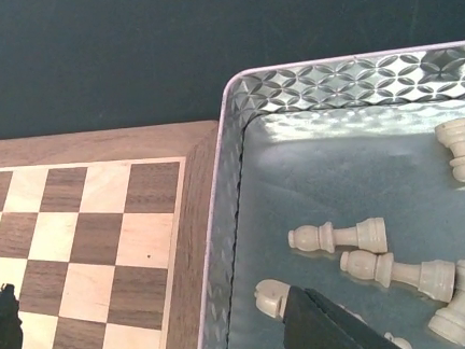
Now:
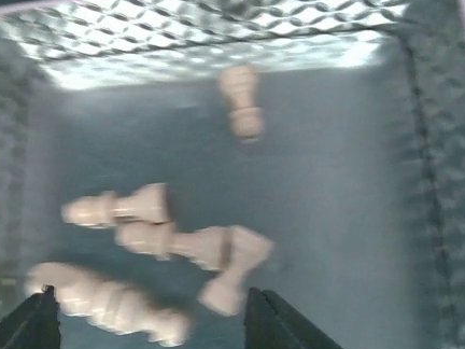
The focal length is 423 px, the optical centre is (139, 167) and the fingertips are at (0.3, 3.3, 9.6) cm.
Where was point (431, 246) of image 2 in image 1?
out of view
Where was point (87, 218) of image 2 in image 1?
[310, 244]
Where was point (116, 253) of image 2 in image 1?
[331, 280]
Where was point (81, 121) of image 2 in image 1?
[293, 163]
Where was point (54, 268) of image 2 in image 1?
[276, 285]
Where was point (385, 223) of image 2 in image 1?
out of view
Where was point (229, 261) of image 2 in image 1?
[459, 293]
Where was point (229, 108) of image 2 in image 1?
[448, 156]
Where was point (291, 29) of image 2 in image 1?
out of view
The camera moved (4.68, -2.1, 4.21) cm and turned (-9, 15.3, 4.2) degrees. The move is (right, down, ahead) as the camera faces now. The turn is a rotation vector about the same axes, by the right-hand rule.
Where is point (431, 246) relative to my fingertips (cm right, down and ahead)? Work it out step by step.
Same point in image 1: out of view, so can't triangulate
Depth by eye ≈ 15.3 cm
Right of the camera = (x - centre x) · depth / focal length = (431 - 139) · 15.3 / 423 = 10.6 cm
Down from the camera = (y - centre y) · depth / focal length = (246 - 167) · 15.3 / 423 = 2.9 cm
Offset = (right, down, depth) - fingertips = (10.6, 2.9, 15.3) - (0.3, 3.3, 9.6) = (10.3, -0.4, 5.7) cm
Between the fingers? no
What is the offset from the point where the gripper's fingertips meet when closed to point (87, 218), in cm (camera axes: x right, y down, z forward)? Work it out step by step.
Same point in image 1: (310, 244)
Lens distortion: small
Without the rotation = (310, 244) rotated by (9, -15.3, -4.2) degrees = (190, 166)
Parallax in x = 190 - 87 = 103 px
Pixels from centre = 190 - 139 = 51 px
Depth = (focal length · move right - pixels from centre · move ahead) / parallax = (423 · 4.68 - 51 · 4.21) / 103 = (1979.64 - 214.71) / 103 = 1764.93 / 103 = 17.1 cm
Right of the camera = (x - centre x) · depth / focal length = (87 - 139) · 17.1 / 423 = -2.1 cm
Down from the camera = (y - centre y) · depth / focal length = (218 - 167) · 17.1 / 423 = 2.1 cm
Offset = (right, down, depth) - fingertips = (-2.1, 2.1, 17.1) - (0.3, 3.3, 9.6) = (-2.4, -1.2, 7.5) cm
Between the fingers? no
